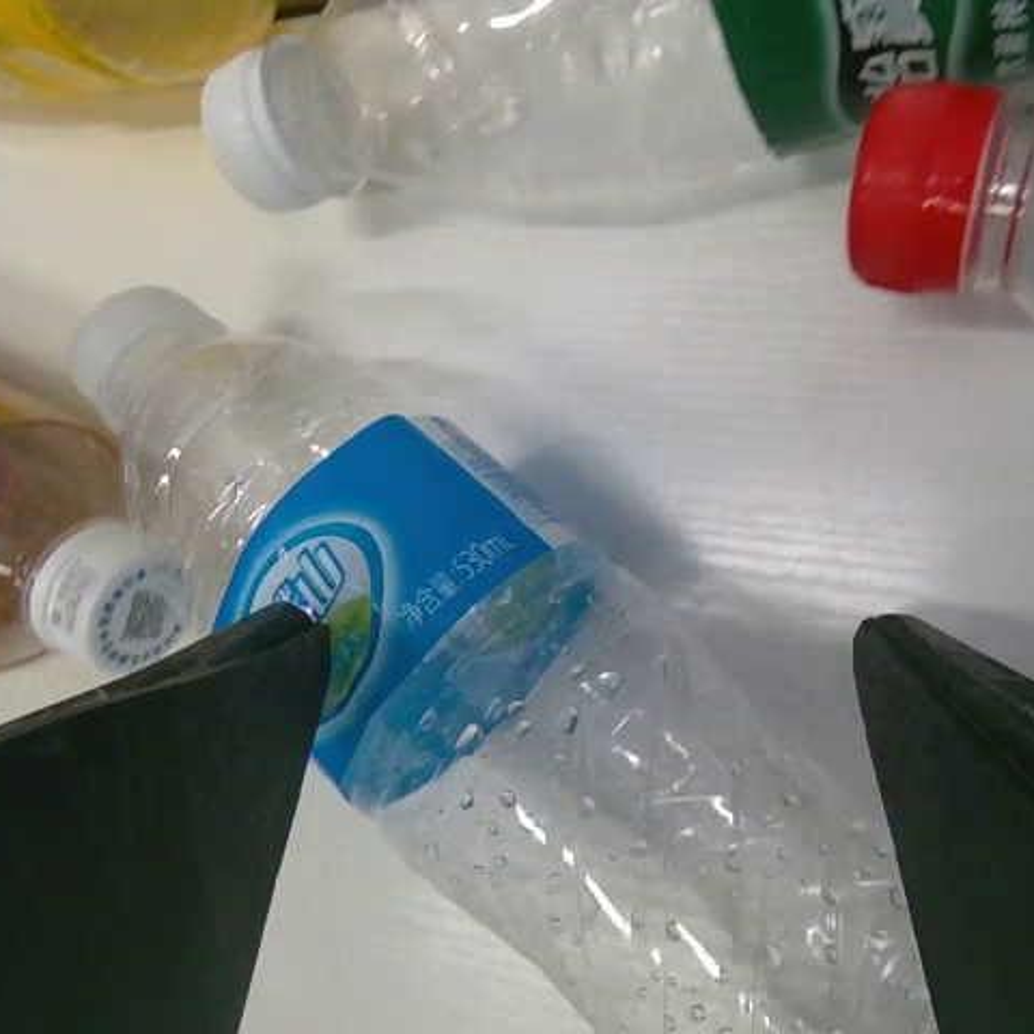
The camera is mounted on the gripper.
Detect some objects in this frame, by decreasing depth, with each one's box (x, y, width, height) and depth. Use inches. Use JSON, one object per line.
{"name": "clear bottle blue label", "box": [215, 416, 356, 368], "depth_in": 5.8}
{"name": "clear bottle red cap", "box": [849, 82, 153, 211], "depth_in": 5.4}

